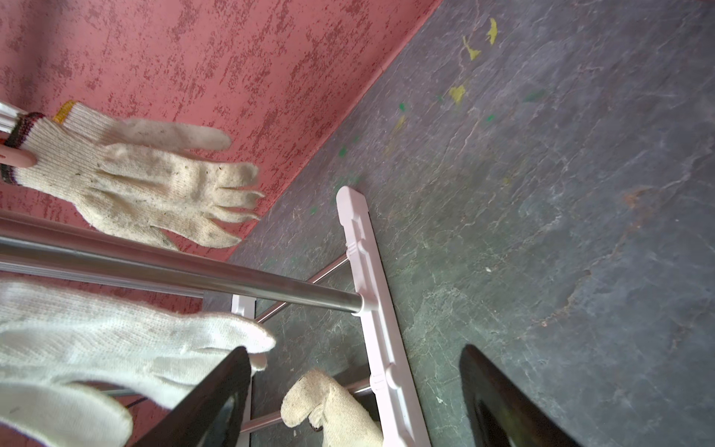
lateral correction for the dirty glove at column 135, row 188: Left.
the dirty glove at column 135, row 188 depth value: 9.2 inches.
